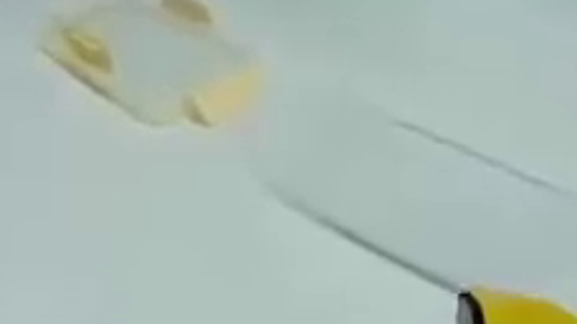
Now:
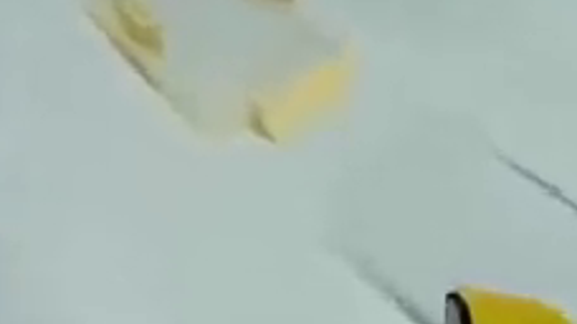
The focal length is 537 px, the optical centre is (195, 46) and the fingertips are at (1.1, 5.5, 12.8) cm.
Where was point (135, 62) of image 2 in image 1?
[85, 79]
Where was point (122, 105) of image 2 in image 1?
[74, 115]
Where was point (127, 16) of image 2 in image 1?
[79, 43]
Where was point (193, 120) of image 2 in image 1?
[139, 117]
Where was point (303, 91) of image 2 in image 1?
[230, 89]
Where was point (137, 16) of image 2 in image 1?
[88, 42]
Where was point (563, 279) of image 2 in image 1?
[473, 210]
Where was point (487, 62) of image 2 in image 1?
[384, 57]
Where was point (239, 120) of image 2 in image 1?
[179, 114]
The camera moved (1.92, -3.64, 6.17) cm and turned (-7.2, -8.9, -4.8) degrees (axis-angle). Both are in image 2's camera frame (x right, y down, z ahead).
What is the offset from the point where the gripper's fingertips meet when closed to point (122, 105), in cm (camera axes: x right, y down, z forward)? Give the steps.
In image 1: (74, 115)
Lens distortion: small
With the camera's turn undone = (74, 115) rotated by (7.2, 8.9, 4.8) degrees = (158, 40)
Parallax in y = 40 - 105 = -65 px
Pixels from centre = 40 - 46 = -6 px
Depth = (focal length · move down - pixels from centre · move ahead) / parallax = (537 · (-3.64) - (-6) · 6.17) / (-65) = (-1954.68 - (-37.02)) / (-65) = -1917.66 / (-65) = 29.5 cm
Right of the camera = (x - centre x) · depth / focal length = (122 - 195) · 29.5 / 537 = -4.0 cm
Down from the camera = (y - centre y) · depth / focal length = (105 - 46) · 29.5 / 537 = 3.2 cm
Offset = (right, down, depth) - fingertips = (-4.0, 3.2, 29.5) - (1.1, 5.5, 12.8) = (-5.1, -2.3, 16.7) cm
Would the fingertips close on that exact spot? no
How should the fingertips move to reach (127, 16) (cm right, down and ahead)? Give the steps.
In image 1: (79, 43)
Lens distortion: small
With the camera's turn undone = (79, 43) rotated by (7.2, 8.9, 4.8) degrees = (167, -30)
Parallax in y = -30 - 16 = -46 px
Pixels from centre = -30 - 46 = -76 px
Depth = (focal length · move down - pixels from centre · move ahead) / parallax = (537 · (-3.64) - (-76) · 6.17) / (-46) = (-1954.68 - (-468.92)) / (-46) = -1485.76 / (-46) = 32.3 cm
Right of the camera = (x - centre x) · depth / focal length = (127 - 195) · 32.3 / 537 = -4.1 cm
Down from the camera = (y - centre y) · depth / focal length = (16 - 46) · 32.3 / 537 = -1.8 cm
Offset = (right, down, depth) - fingertips = (-4.1, -1.8, 32.3) - (1.1, 5.5, 12.8) = (-5.2, -7.3, 19.5) cm
Would the fingertips close on that exact spot? no
